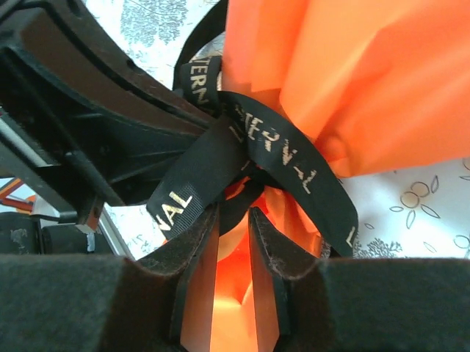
The camera sees the narrow black fabric ribbon at pixel x=248, y=135 at a depth of 144 millimetres.
Lining my fingers up with the narrow black fabric ribbon at pixel x=248, y=135 takes a sideways move of 8 millimetres to the right.
